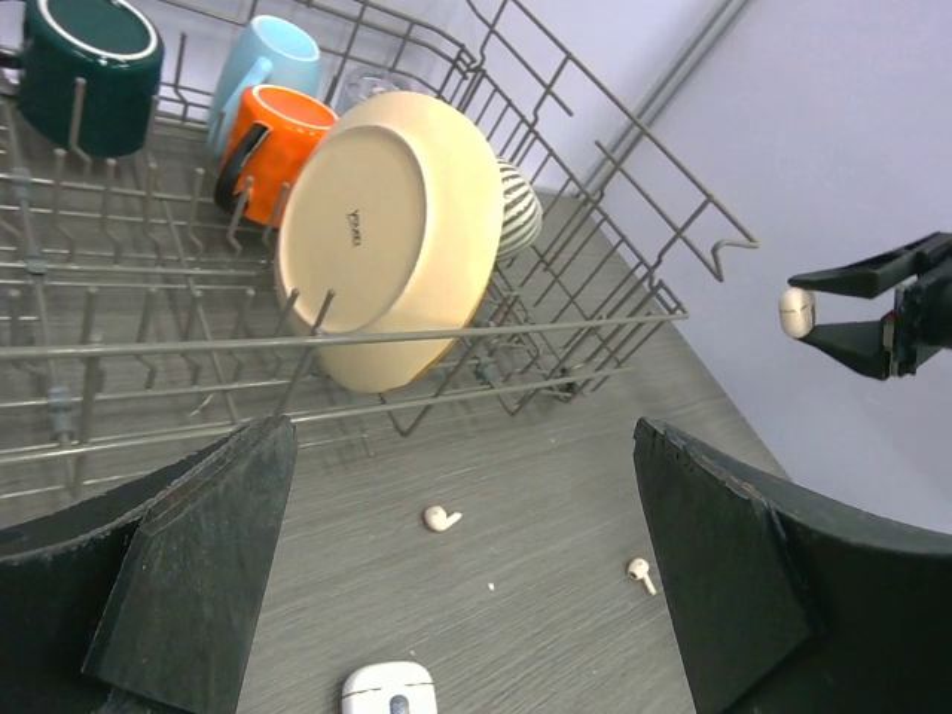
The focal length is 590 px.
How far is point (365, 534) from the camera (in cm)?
39.4
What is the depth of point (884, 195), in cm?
68.8
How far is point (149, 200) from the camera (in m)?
0.456
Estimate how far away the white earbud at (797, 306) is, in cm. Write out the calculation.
Real size: about 4.3 cm
Edges: (797, 289), (797, 338)
Size in the image = 338 - 289 = 49 px
Depth = focal length * real size / size in the image = 590 * 4.3 / 49 = 51.8 cm
